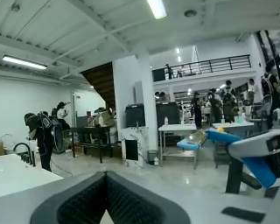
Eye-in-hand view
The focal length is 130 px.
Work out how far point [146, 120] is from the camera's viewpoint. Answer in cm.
305 centimeters.

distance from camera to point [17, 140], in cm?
285 centimeters.

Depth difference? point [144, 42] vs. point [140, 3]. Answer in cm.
118 centimeters.

